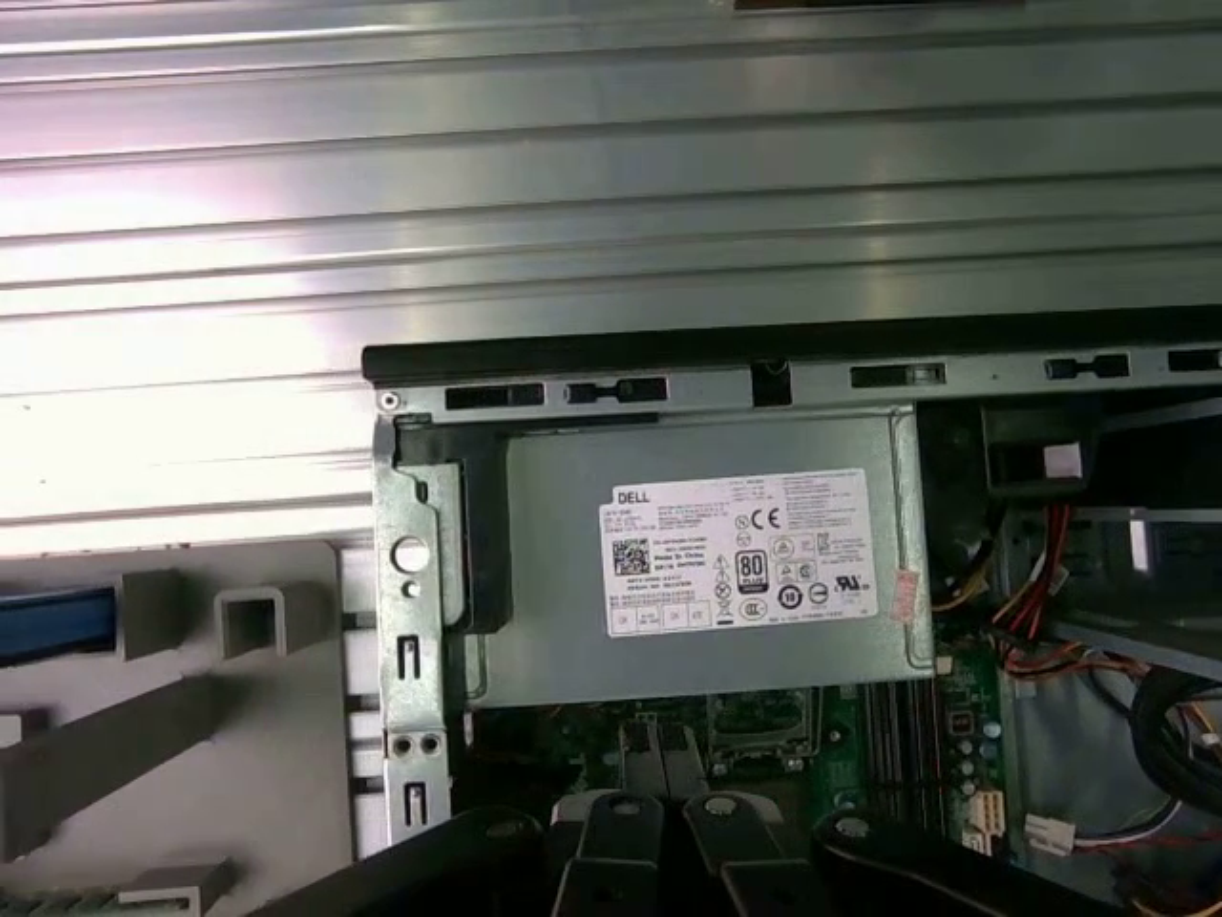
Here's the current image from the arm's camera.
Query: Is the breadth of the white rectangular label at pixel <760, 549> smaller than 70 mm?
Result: Yes.
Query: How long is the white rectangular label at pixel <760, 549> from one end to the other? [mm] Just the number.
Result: 77
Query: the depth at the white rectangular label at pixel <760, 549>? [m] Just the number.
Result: 0.215
